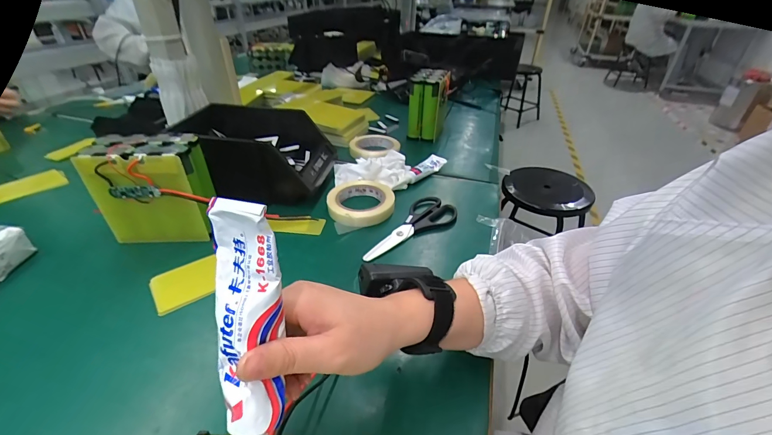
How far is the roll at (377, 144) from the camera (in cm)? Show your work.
Opposite edges: (349, 149), (399, 142)
Actual span ≈ 11.6 cm
Apparent span = √((399 − 349)² + (149 − 142)²) = 50 px
Focal length ≈ 350 px
Distance = focal length × actual span / apparent span = 350 × 11.6 / 50 = 81.2 cm
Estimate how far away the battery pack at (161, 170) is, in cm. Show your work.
Opposite edges: (85, 186), (213, 186)
Actual span ≈ 18.7 cm
Apparent span = 213 − 85 = 128 px
Distance = focal length × actual span / apparent span = 350 × 18.7 / 128 = 51.1 cm
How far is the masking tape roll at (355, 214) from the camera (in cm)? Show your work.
Opposite edges: (326, 204), (394, 204)
Actual span ≈ 11.6 cm
Apparent span = 394 − 326 = 68 px
Distance = focal length × actual span / apparent span = 350 × 11.6 / 68 = 59.7 cm
